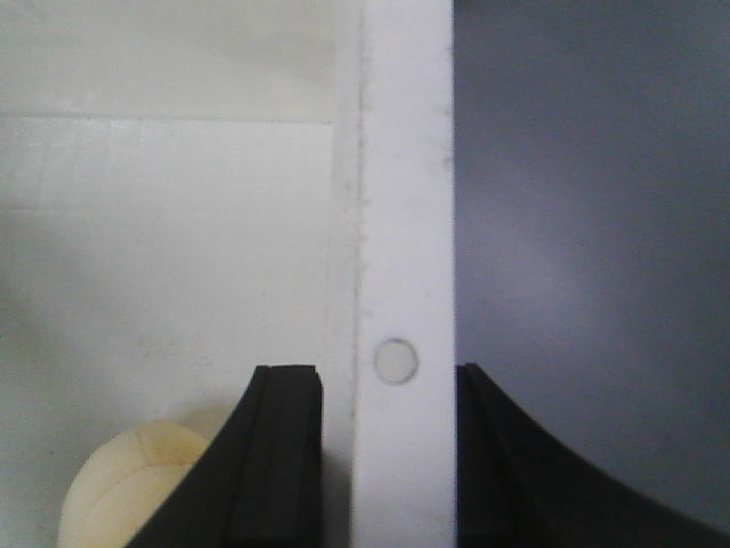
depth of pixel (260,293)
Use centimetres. 31.2 cm.
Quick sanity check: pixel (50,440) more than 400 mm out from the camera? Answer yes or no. No.
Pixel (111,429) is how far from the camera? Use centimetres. 29.8 cm.
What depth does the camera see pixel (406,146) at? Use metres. 0.088 m.
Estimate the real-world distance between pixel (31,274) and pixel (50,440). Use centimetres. 9.1 cm.
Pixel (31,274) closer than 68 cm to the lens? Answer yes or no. Yes.
